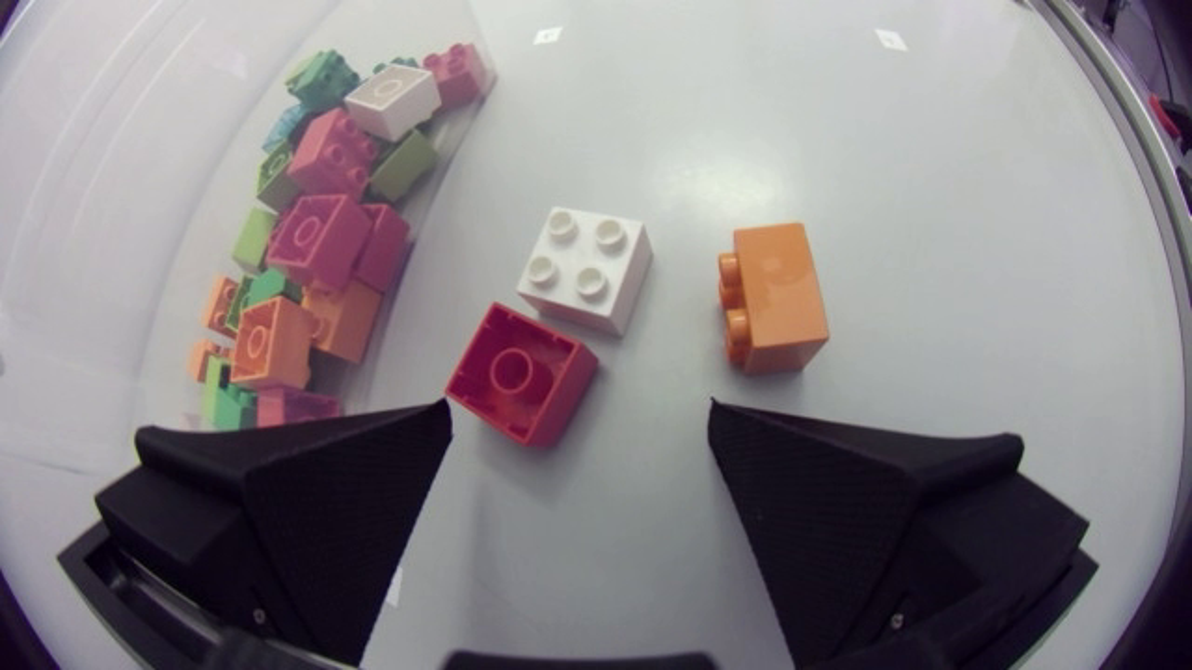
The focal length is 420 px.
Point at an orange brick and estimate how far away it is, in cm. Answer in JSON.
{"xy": [773, 294], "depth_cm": 9.2}
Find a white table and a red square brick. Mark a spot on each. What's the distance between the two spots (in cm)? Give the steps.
White table: at (894, 222), depth ≈ 11.6 cm
Red square brick: at (522, 373), depth ≈ 12.3 cm
Offset in the image plane ≈ 13.7 cm
Depth offset = 12.3 − 11.6 = 0.7 cm
Distance = √(offset in the image plane² + depth offset²) = √(13.7² + 0.7²) = 13.7 cm
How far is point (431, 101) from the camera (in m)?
0.16
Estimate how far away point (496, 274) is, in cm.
15.6
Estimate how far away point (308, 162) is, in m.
0.11
